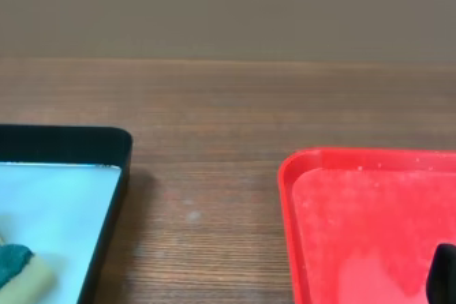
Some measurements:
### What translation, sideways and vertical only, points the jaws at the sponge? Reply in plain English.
The alignment correction needed for the sponge in the tool frame is 4.4in left and 5.3in down.

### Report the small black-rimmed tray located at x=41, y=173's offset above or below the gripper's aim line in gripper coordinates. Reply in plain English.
For the arm to point straight at the small black-rimmed tray located at x=41, y=173, its up/down shift in the gripper frame is 5.8in down.

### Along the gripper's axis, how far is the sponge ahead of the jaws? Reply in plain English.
The remaining forward travel before the fingers are even with the sponge is 4.9in.

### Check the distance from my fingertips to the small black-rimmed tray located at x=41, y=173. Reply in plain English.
Straight-line range from the fingertips to the small black-rimmed tray: 13.0in.

